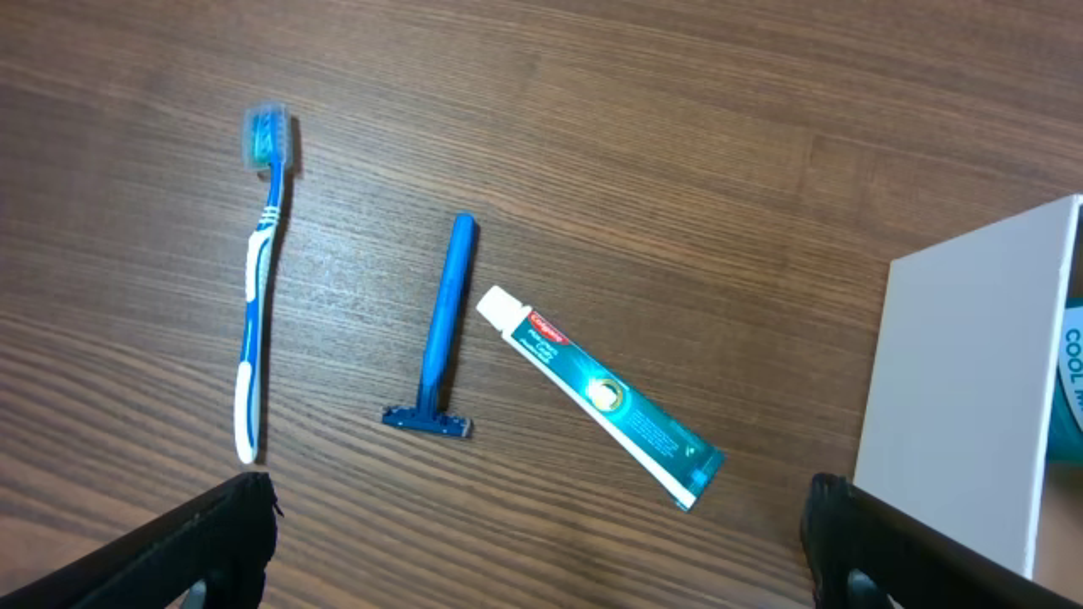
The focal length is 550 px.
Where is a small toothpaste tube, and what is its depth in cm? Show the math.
Position in the image: (679, 457)
Edge pixels: (498, 286), (706, 484)
Size in pixels = √((706 - 498)² + (484 - 286)²) = 287 px
Real size ≈ 14.2 cm
Distance from the camera = focal length · real size / size in pixels = 550 · 14.2 / 287 = 27.2 cm
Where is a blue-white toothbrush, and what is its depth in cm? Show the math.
Position in the image: (264, 142)
Edge pixels: (256, 456), (267, 104)
Size in pixels = √((267 - 256)² + (456 - 104)²) = 352 px
Real size ≈ 18.4 cm
Distance from the camera = focal length · real size / size in pixels = 550 · 18.4 / 352 = 28.8 cm
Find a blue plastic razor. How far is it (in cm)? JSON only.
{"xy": [423, 416], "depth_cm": 26.7}
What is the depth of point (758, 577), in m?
0.268
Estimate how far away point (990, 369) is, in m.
0.208
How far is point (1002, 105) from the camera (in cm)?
31.7
